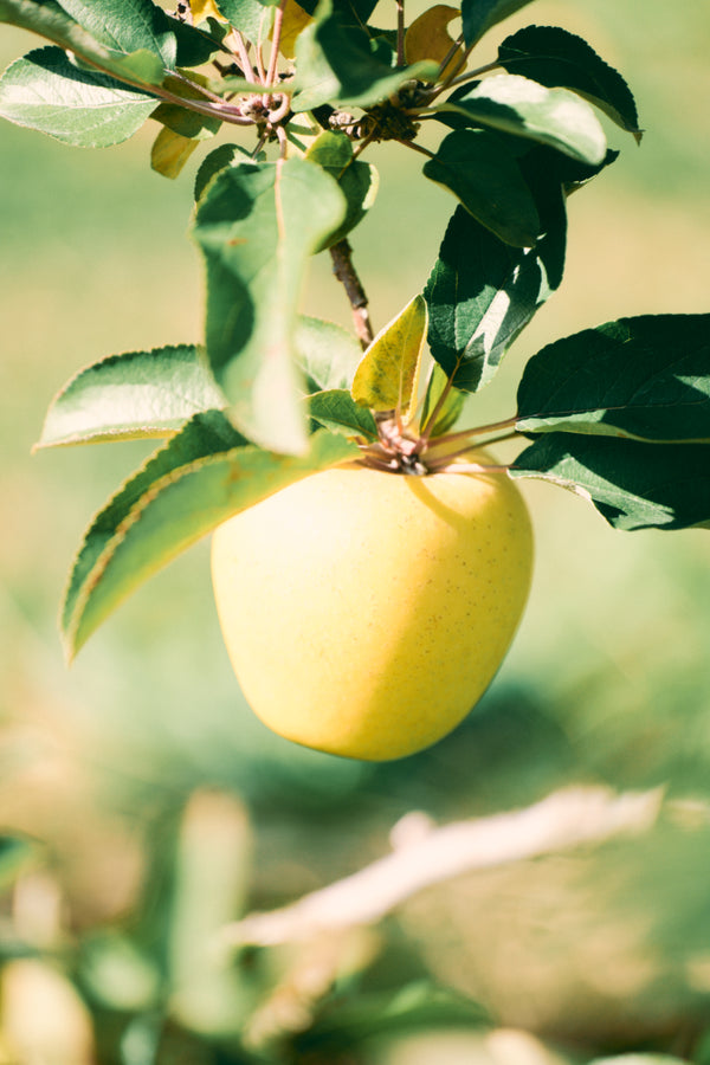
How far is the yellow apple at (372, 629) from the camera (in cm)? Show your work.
Opposite edges: (211, 580), (532, 580)
Actual size ≈ 6.7 cm
Size in pixels = 532 − 211 = 321 px
Focal length ≈ 3140 px
Depth = focal length × actual size / size in pixels = 3140 × 6.7 / 321 = 65.5 cm
